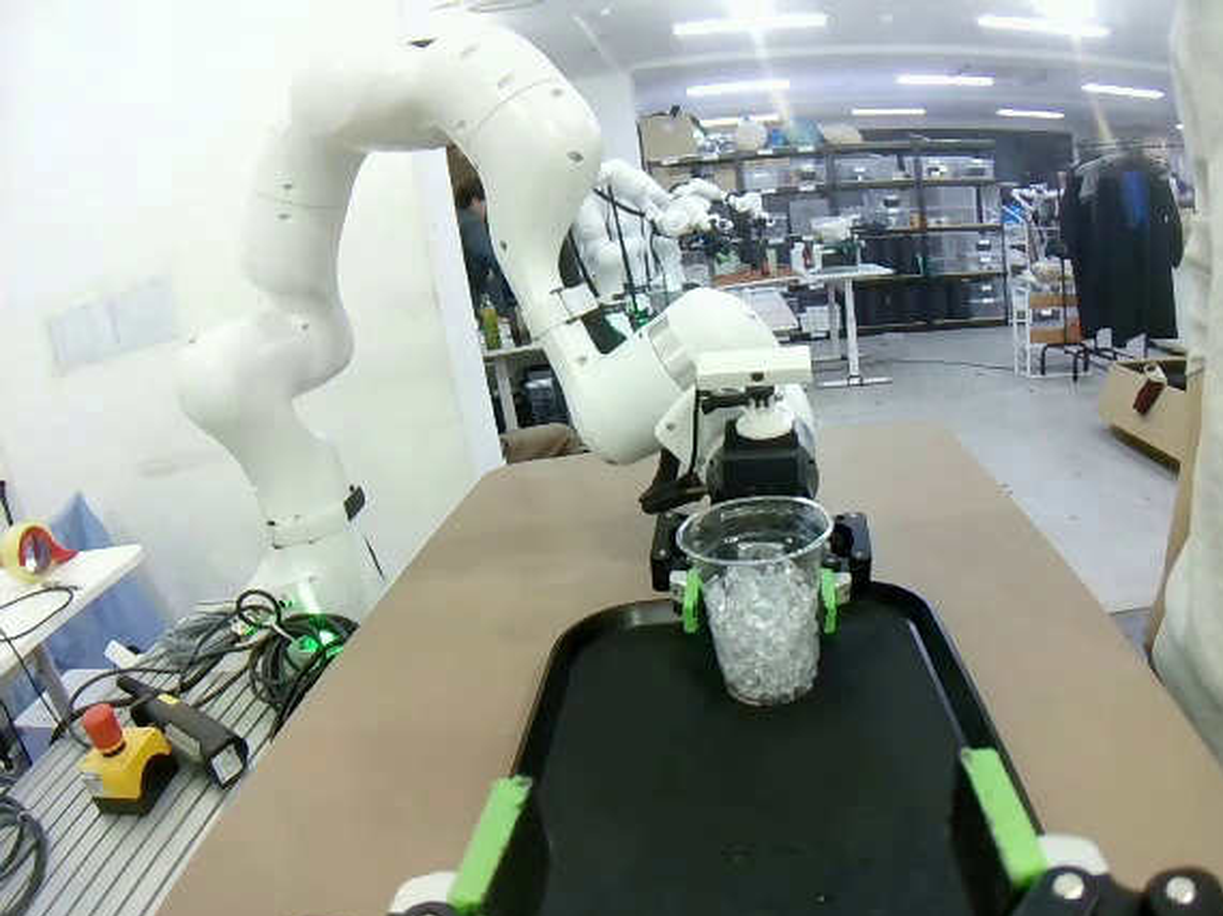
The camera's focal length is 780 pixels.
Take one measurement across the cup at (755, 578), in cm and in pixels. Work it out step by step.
True span ≈ 12.3 cm
Edge pixels: (755, 498), (755, 704)
Span in the image = 704 - 498 = 206 px
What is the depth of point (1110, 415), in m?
3.309
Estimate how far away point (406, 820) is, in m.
0.397
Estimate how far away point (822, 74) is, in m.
5.344
